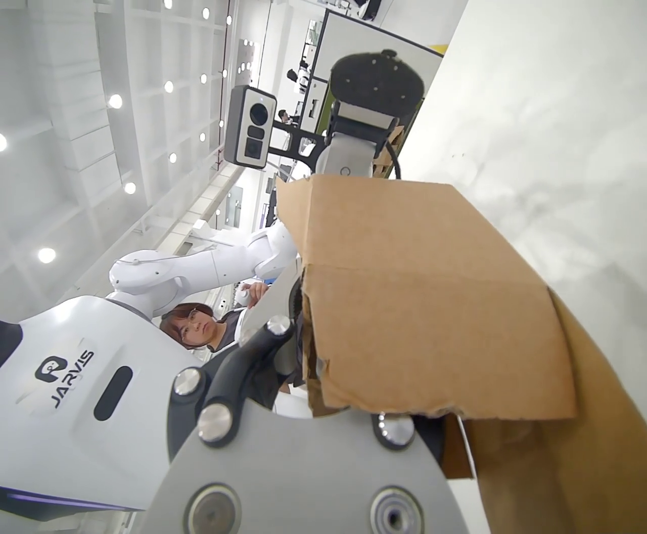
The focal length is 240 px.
Q1. What is the depth value of the carton at pixel (430, 304)? In millimeters, please. Leave out the unit.
A1. 70

Q2. Depth reading at the spot at pixel (363, 80)? In millimeters, please. Leave out the unit.
A2. 140

Q3. I'm wondering how far the carton at pixel (430, 304) is from the spot at pixel (514, 336). In millimeters, please. Leave out the unit.
A3. 25

Q4. Camera-wise, the spot at pixel (114, 455) or the spot at pixel (241, 510), which is closer?
A4. spot at pixel (241, 510)

Q5. Quick sanity check: the spot at pixel (333, 157) more than 160 millimetres out from the camera?
A5. Yep.

